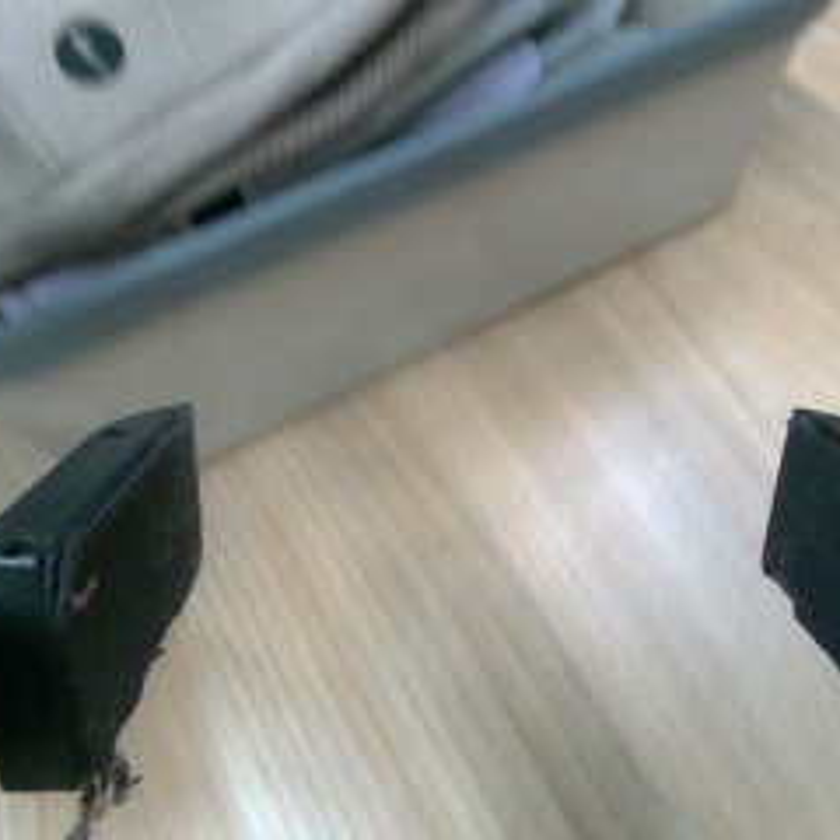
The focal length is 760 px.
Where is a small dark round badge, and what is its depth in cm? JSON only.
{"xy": [85, 43], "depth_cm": 16.6}
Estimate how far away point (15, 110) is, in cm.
16.6
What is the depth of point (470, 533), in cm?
21.3
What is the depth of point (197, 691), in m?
0.20
